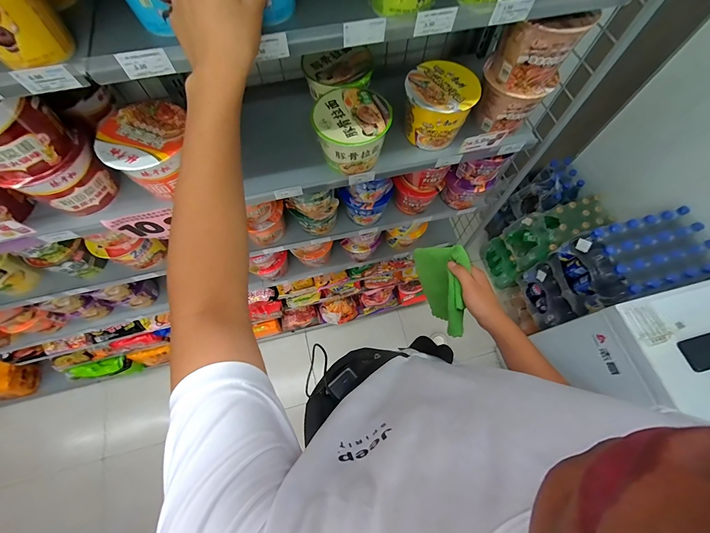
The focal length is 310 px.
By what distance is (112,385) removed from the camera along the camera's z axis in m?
1.438

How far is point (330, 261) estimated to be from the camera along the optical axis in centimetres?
105.2

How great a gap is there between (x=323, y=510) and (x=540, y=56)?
65.9 centimetres

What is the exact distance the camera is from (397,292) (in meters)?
1.502

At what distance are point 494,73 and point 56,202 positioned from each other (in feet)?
2.622

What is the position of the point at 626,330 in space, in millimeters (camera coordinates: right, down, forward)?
(732, 173, 823)

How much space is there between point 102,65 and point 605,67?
28.49 inches

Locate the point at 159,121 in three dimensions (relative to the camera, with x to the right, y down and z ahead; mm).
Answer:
(-327, -242, 510)

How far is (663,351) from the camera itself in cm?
77.4

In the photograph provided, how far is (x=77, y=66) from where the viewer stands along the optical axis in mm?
338

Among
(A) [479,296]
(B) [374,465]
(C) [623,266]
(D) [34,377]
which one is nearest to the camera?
(B) [374,465]

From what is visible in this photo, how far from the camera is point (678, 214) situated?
42.44 inches

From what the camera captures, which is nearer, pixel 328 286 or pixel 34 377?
pixel 328 286

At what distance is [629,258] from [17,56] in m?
1.441

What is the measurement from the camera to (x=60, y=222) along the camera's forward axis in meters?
0.538

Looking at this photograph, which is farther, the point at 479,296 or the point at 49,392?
the point at 49,392

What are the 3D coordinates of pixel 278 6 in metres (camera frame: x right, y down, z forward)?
(-0.092, -0.312, 0.367)

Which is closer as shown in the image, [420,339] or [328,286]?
[420,339]

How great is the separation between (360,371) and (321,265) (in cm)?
58.2

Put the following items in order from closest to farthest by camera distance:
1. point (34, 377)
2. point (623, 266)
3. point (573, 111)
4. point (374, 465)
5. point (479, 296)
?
point (374, 465), point (479, 296), point (573, 111), point (623, 266), point (34, 377)

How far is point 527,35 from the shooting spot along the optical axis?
47.6 centimetres

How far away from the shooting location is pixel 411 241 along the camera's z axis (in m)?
1.034

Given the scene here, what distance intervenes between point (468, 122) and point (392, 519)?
69.8 cm
